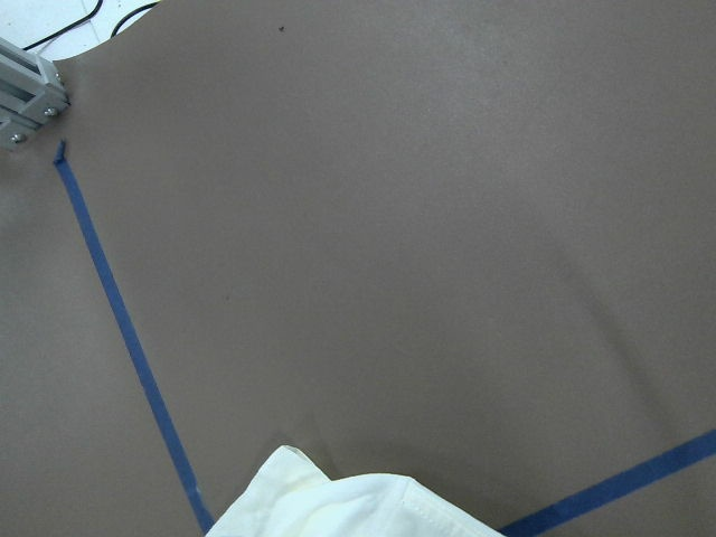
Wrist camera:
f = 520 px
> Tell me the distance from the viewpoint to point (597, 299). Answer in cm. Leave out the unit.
26.2
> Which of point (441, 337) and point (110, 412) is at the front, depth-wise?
point (441, 337)
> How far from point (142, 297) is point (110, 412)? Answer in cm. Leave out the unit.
7.8
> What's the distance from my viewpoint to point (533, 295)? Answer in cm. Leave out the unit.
27.2
